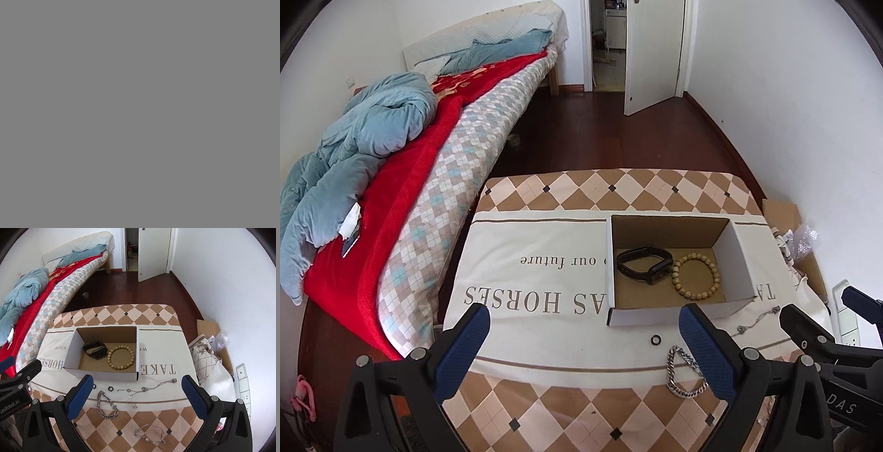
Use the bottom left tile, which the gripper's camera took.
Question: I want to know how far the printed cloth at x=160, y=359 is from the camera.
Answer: The depth is 29.8 cm.

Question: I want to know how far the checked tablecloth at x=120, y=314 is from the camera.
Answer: The depth is 39.1 cm.

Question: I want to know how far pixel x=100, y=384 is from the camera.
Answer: The depth is 25.6 cm.

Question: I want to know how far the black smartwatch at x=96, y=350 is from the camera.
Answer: The depth is 26.9 cm.

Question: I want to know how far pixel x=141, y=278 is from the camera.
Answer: The depth is 140.1 cm.

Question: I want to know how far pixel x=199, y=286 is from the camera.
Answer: The depth is 90.6 cm.

